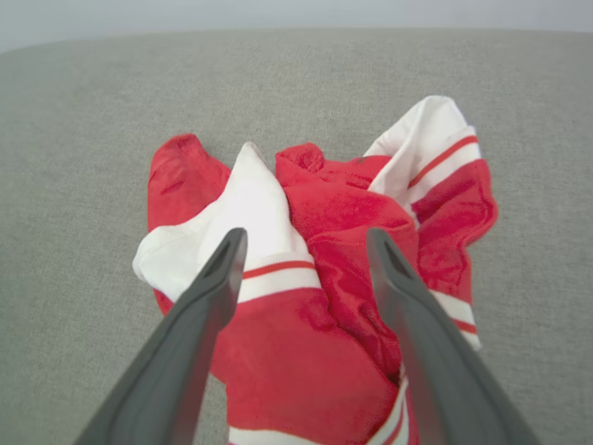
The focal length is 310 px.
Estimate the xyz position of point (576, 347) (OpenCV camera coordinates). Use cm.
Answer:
(16.1, 7.2, 16.4)

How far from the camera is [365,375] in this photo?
132 millimetres

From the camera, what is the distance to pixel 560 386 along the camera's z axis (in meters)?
0.158

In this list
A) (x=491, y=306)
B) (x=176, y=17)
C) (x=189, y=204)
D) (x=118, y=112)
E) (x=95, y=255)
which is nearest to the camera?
(x=491, y=306)

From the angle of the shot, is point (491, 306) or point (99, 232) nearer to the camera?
point (491, 306)

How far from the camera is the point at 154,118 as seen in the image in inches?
12.07

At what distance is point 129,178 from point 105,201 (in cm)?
2.7

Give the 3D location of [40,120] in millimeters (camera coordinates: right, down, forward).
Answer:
(-295, -117, 340)

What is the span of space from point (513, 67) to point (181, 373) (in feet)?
1.208

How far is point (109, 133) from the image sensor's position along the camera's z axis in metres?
0.306

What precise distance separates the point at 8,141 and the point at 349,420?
441mm

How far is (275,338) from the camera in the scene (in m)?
0.136

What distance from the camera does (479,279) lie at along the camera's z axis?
188 mm

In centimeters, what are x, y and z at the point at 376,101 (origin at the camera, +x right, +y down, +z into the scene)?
(7.3, -11.1, 27.3)

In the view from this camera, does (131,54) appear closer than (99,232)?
No

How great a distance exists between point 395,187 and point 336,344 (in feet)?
0.279

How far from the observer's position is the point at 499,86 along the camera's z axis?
0.267 metres

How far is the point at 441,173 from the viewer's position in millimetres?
155

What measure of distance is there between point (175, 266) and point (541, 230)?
0.234 meters

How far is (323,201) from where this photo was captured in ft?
0.512

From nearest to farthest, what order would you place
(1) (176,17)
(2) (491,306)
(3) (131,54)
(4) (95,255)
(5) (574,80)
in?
1. (2) (491,306)
2. (4) (95,255)
3. (5) (574,80)
4. (3) (131,54)
5. (1) (176,17)

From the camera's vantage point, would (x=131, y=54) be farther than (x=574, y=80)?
Yes

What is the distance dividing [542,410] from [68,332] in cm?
30.9
